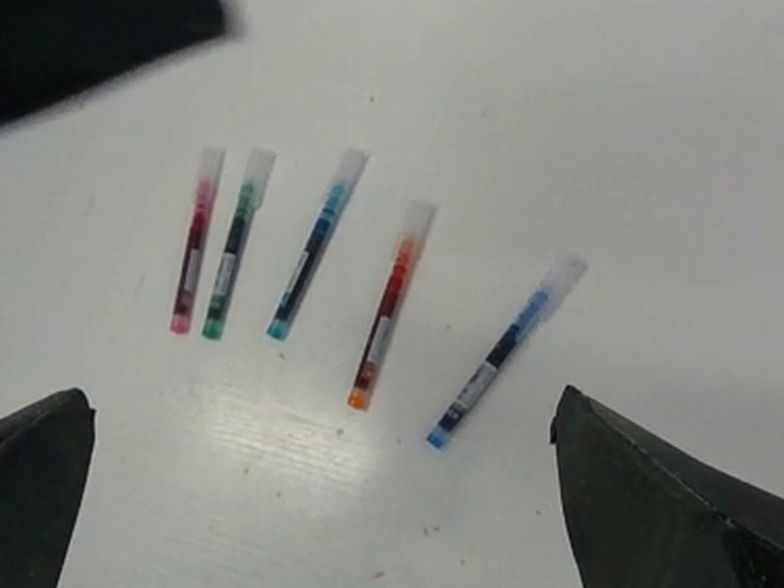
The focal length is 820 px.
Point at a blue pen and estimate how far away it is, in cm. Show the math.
Pixel: (559, 280)
Opposite edges: (434, 447), (576, 258)
Apparent span = √((576 - 434)² + (447 - 258)²) = 236 px
True span ≈ 14.2 cm
Distance from the camera = focal length × true span / apparent span = 820 × 14.2 / 236 = 49.3 cm
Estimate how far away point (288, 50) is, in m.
0.613
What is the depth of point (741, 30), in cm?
51.2
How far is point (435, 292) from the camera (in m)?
0.509
